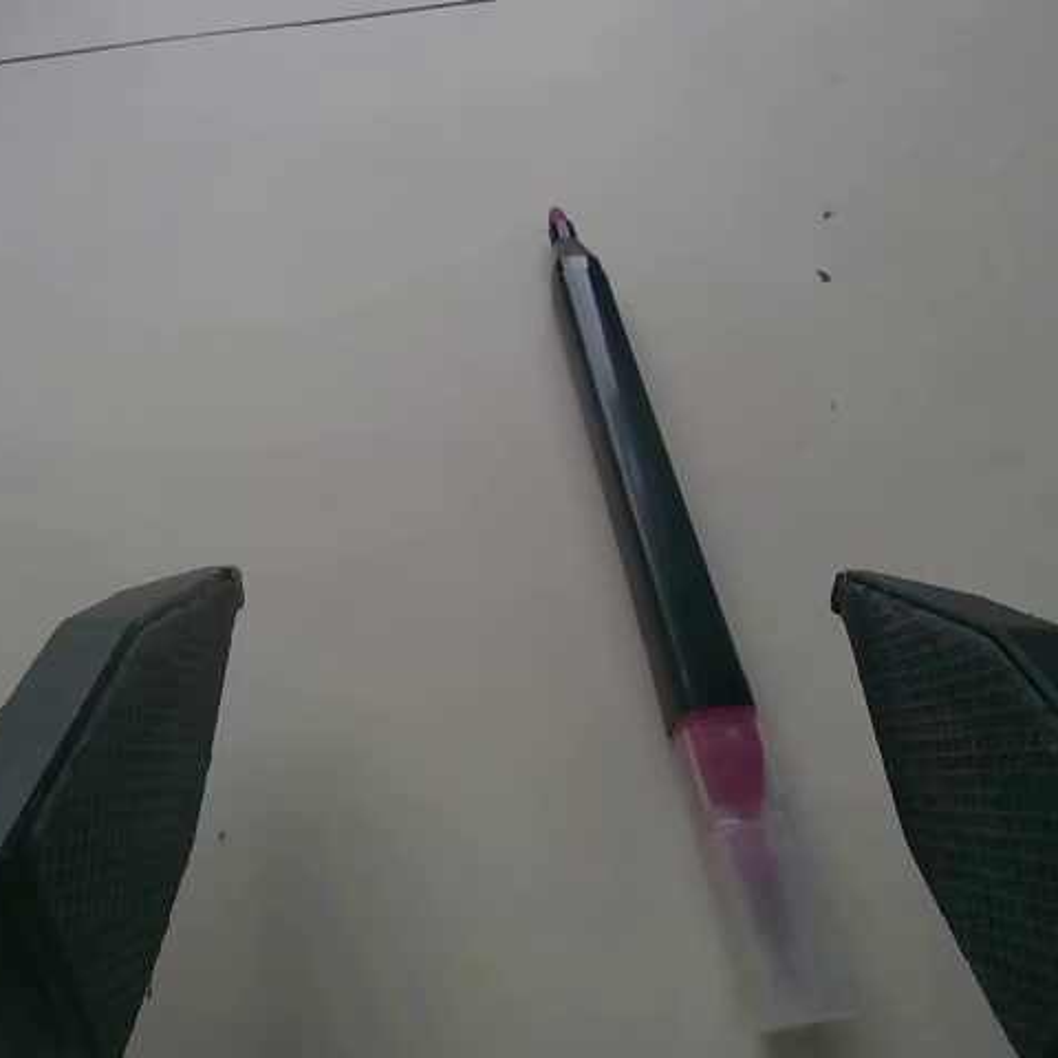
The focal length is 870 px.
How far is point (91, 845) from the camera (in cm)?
6.3
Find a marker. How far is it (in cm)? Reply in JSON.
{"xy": [792, 964], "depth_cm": 9.5}
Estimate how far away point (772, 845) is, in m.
0.101
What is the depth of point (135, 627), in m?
0.073
